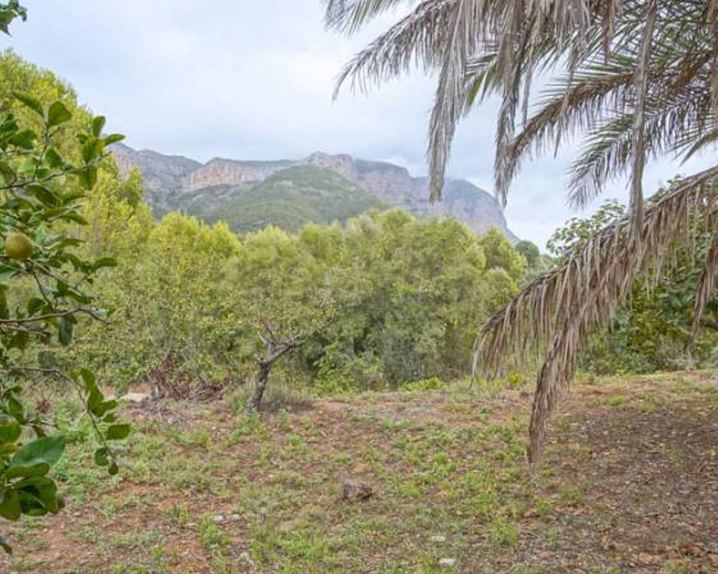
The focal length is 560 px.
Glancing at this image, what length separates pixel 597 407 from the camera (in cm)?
645

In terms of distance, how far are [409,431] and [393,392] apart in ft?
7.75

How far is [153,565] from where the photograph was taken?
10.2ft

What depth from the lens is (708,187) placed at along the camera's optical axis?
3.29m

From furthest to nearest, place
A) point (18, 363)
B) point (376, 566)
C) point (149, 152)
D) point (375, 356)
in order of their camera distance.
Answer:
point (149, 152), point (375, 356), point (376, 566), point (18, 363)

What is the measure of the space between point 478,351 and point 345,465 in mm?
1832

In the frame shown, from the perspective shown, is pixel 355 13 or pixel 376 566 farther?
pixel 355 13

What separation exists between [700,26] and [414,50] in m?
1.83

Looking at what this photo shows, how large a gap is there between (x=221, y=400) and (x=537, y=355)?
444 cm

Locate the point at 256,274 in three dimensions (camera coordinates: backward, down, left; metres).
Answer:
(-15.02, -0.34, 2.77)

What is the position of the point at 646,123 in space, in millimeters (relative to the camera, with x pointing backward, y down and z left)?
(-4082, -1154, -2033)

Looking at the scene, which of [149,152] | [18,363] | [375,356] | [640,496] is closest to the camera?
[18,363]

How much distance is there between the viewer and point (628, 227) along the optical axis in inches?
125

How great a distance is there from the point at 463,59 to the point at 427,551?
2646mm

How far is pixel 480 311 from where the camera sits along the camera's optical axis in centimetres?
1543

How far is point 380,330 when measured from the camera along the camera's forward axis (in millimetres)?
15200

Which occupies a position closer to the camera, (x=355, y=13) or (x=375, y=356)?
(x=355, y=13)

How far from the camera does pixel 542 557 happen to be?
318cm

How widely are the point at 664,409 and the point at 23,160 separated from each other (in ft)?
21.9

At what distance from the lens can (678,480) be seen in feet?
13.9

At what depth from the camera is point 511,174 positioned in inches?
172

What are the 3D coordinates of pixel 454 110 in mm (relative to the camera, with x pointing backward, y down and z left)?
(-2682, -831, -445)

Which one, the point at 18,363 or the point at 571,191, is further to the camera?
the point at 571,191
